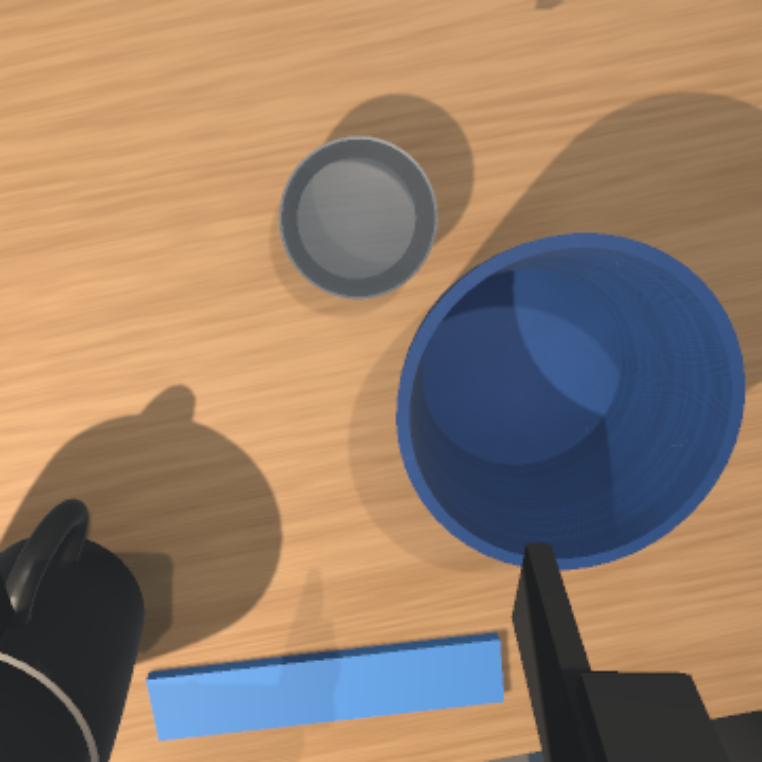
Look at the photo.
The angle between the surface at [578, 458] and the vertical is 14 deg.
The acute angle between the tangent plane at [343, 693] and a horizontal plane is 0 deg.
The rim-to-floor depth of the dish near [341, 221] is 1.8 cm.
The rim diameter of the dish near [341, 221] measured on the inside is 5.7 cm.
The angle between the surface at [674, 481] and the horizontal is 81 deg.
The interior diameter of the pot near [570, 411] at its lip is 10.8 cm.
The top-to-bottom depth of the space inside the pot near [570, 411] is 6.2 cm.
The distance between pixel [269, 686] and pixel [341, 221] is 21.6 cm.
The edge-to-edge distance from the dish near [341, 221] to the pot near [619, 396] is 1.3 cm.
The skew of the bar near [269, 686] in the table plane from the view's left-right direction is 6 deg.
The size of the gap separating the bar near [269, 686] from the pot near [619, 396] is 8.1 cm.
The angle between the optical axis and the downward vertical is 14 deg.
